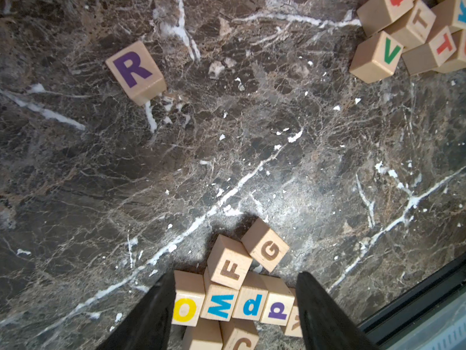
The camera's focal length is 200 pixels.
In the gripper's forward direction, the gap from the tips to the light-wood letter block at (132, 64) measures 0.10 meters.
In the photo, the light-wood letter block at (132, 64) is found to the left of the gripper.
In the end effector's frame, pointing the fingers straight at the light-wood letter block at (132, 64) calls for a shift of 0.07 meters left and 0.09 meters up.
